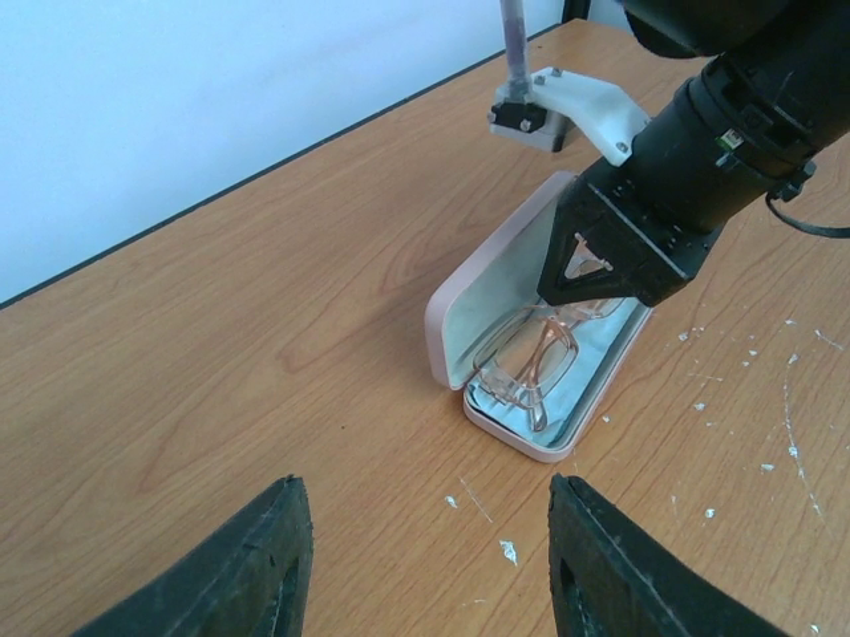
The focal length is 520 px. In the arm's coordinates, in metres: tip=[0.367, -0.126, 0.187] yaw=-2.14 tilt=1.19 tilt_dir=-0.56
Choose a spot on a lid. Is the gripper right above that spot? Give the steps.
Lid: pixel (504, 282)
Spot straight below the gripper: below the picture
Offset right in the picture ≈ 0.042 m
Offset up in the picture ≈ 0.185 m
Picture right, in the arm's axes = (cos(yaw), sin(yaw)) = (cos(-2.14), sin(-2.14)) = (-0.539, -0.842)
Picture up, in the arm's axes = (-sin(yaw), cos(yaw)) = (0.842, -0.539)
Move = offset right · picture right + offset up · picture up = 0.042 · (-0.539, -0.842) + 0.185 · (0.842, -0.539) = (0.133, -0.135) m
Goal = tip + move = (0.367, -0.126) + (0.133, -0.135) = (0.500, -0.261) m
Length of the move = √(0.133² + (-0.135)²) = 0.190 m
Lined up (within 0.02 m)? 0.190 ≥ 0.02, so no
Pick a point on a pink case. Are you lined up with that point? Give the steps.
Pink case: pixel (450, 348)
Spot straight below the gripper: below the picture
Offset right in the picture ≈ 0.010 m
Offset up in the picture ≈ 0.142 m
Picture right, in the arm's axes = (cos(yaw), sin(yaw)) = (cos(-2.14), sin(-2.14)) = (-0.539, -0.842)
Picture up, in the arm's axes = (-sin(yaw), cos(yaw)) = (0.842, -0.539)
Move = offset right · picture right + offset up · picture up = 0.010 · (-0.539, -0.842) + 0.142 · (0.842, -0.539) = (0.114, -0.085) m
Goal = tip + move = (0.367, -0.126) + (0.114, -0.085) = (0.481, -0.211) m
Length of the move = √(0.114² + (-0.085)²) = 0.142 m
Lined up (within 0.02 m)? 0.142 ≥ 0.02, so no
